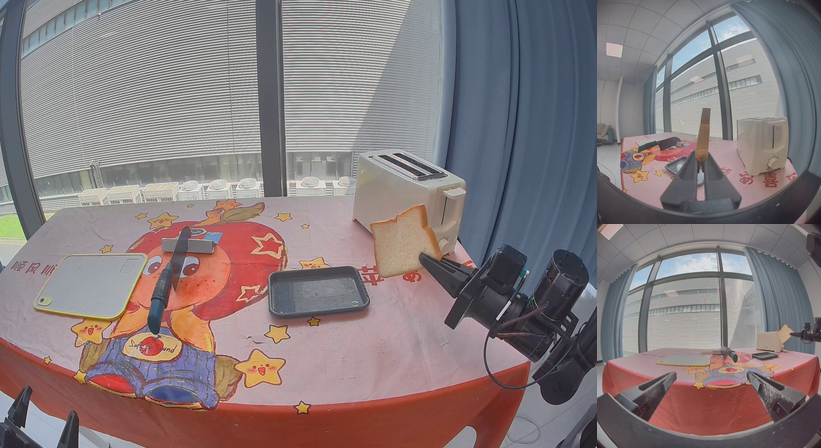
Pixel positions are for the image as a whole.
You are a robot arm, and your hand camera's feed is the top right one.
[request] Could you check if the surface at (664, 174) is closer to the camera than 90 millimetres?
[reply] Nope
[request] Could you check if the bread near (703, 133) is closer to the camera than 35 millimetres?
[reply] Nope
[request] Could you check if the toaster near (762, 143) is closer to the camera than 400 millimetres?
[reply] Yep
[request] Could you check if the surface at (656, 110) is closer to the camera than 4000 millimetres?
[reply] Yep
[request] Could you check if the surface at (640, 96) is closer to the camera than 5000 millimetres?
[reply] Yep
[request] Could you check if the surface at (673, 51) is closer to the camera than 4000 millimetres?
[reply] Yep
